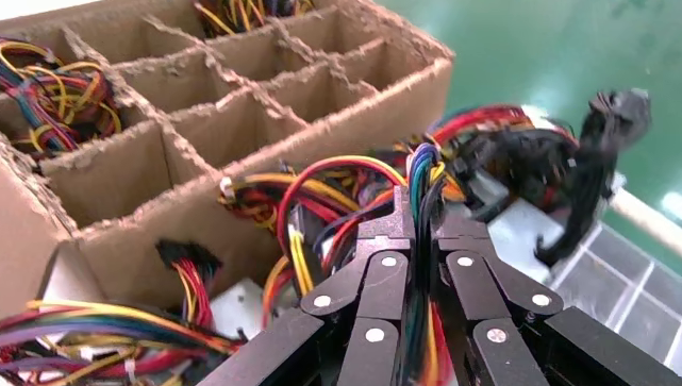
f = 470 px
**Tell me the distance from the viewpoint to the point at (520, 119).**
The depth is 42.3 centimeters.

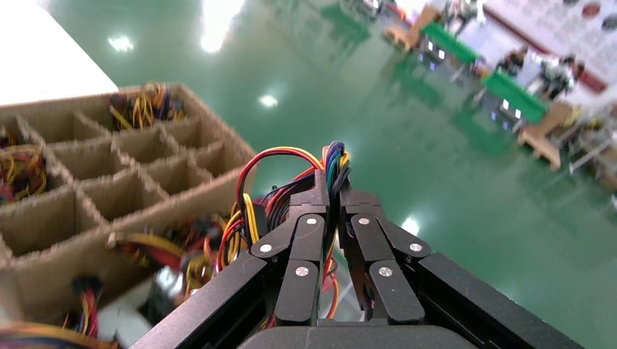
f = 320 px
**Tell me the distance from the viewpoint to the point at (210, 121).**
The depth is 64.7 centimeters.

